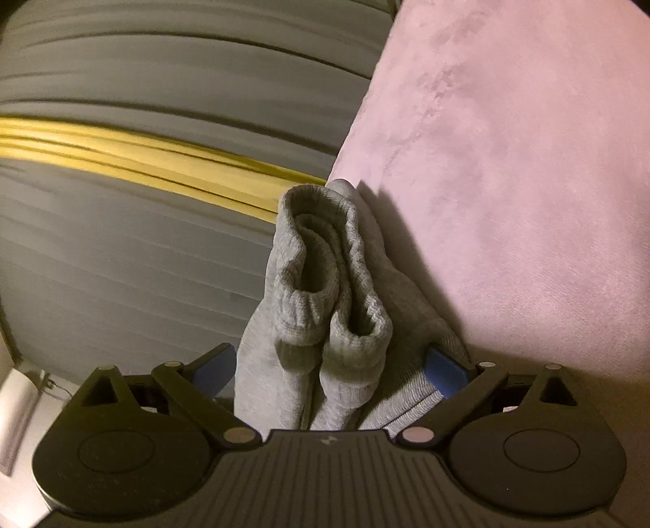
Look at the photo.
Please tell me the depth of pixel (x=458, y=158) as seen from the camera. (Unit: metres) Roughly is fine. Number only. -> 0.16
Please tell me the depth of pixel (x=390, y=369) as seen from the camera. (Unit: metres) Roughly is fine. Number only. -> 0.13
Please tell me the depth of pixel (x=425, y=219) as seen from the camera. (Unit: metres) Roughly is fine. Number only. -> 0.19
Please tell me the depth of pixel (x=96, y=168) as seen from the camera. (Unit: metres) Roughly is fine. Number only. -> 0.82
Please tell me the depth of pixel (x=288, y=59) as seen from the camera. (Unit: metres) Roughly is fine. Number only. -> 0.85
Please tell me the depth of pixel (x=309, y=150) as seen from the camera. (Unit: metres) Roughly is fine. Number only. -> 0.93
